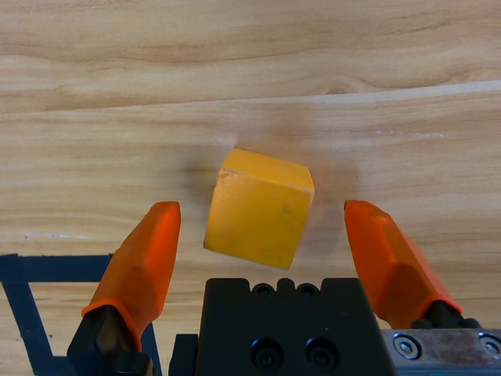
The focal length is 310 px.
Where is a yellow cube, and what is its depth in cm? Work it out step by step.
Pixel: (260, 208)
Opposite edges: (212, 196), (305, 220)
Size in the image = √((305 − 212)² + (220 − 196)²) = 96 px
Physical size ≈ 3.9 cm
Distance = focal length × physical size / size in the image = 310 × 3.9 / 96 = 12.6 cm
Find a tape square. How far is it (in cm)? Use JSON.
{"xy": [24, 271], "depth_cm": 20.0}
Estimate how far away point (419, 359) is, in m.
0.072
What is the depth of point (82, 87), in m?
0.157
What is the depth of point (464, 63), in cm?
13.6
